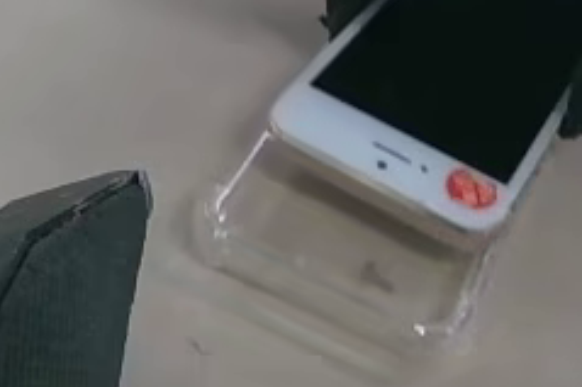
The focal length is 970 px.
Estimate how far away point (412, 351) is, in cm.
18.5
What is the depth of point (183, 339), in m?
0.178
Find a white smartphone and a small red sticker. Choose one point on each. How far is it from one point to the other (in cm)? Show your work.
White smartphone: pixel (434, 101), depth ~ 21.7 cm
Small red sticker: pixel (473, 191), depth ~ 20.1 cm
Gap across the image ~ 2.1 cm
Depth gap = 21.7 - 20.1 = 1.6 cm
Total distance = sqrt(gap across the image**2 + depth gap**2) = sqrt(2.1**2 + 1.6**2) = 2.6 cm
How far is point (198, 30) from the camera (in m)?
0.236
